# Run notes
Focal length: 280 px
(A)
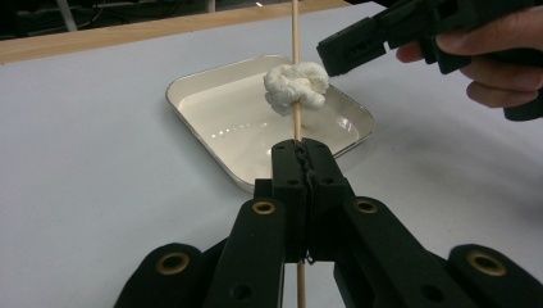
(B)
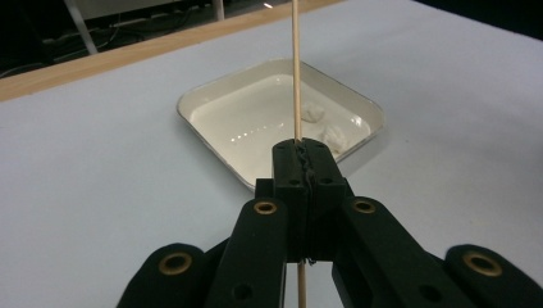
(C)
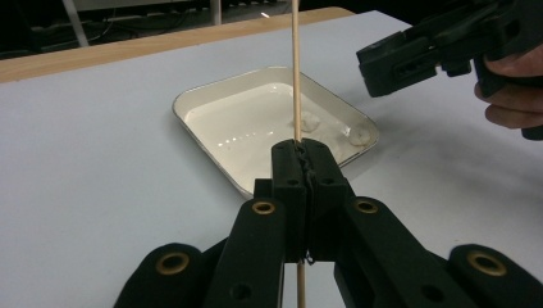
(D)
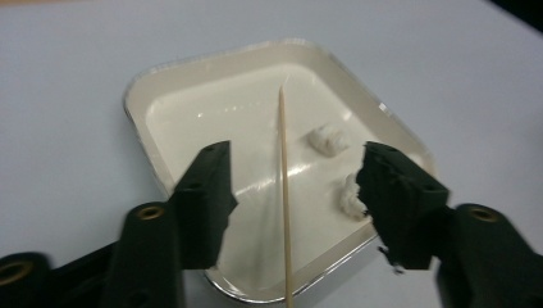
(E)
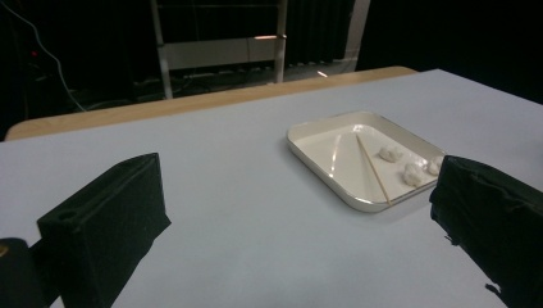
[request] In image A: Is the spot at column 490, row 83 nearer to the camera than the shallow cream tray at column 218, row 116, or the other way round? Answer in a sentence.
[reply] The spot at column 490, row 83 is nearer the lens.
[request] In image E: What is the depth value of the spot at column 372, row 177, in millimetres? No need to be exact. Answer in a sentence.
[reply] Its depth is about 300 mm.
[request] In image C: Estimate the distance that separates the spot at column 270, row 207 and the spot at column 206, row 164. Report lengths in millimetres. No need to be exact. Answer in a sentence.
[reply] They're about 166 mm apart.
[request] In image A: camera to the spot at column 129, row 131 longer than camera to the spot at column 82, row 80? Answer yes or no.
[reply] No.
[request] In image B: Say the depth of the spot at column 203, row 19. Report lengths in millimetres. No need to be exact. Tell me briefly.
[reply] Estimated at 1992 mm.
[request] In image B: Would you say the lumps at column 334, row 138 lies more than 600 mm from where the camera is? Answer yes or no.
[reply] No.
